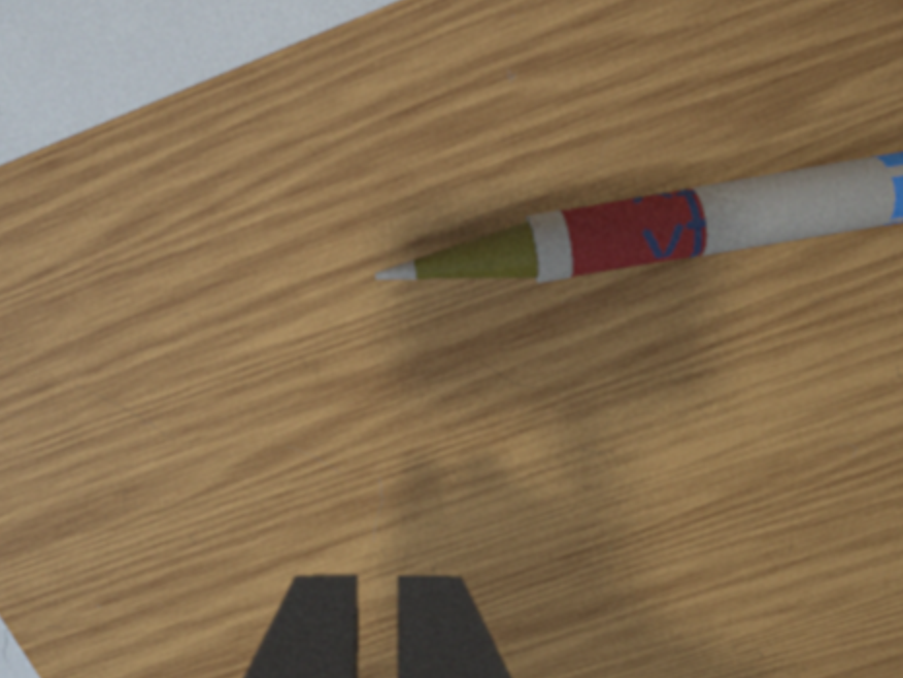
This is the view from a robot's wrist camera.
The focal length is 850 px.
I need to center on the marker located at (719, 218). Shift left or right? right
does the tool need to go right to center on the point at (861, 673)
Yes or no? yes
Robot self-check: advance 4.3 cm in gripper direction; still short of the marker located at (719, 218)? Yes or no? yes
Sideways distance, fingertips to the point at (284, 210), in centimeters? 2.2 cm to the left
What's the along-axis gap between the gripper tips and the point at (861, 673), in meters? 0.095 m
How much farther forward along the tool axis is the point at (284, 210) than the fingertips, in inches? 4.0 in
